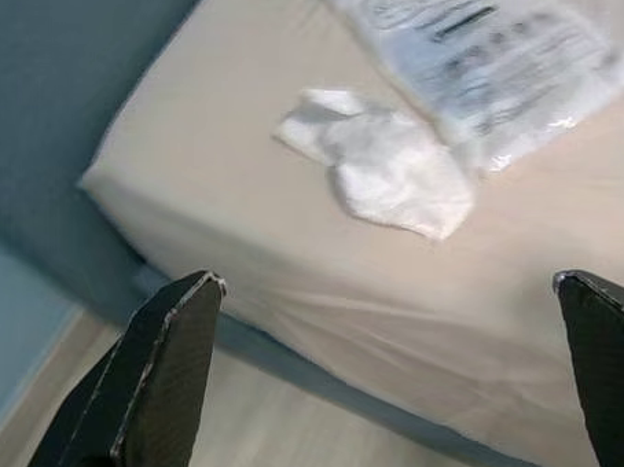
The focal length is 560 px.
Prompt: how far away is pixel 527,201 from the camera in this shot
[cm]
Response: 41.6

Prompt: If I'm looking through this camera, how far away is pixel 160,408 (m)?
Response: 0.078

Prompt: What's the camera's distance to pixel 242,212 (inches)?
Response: 18.2

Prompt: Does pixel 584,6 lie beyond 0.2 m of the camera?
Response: Yes.

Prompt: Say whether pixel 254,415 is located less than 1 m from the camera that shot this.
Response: Yes.

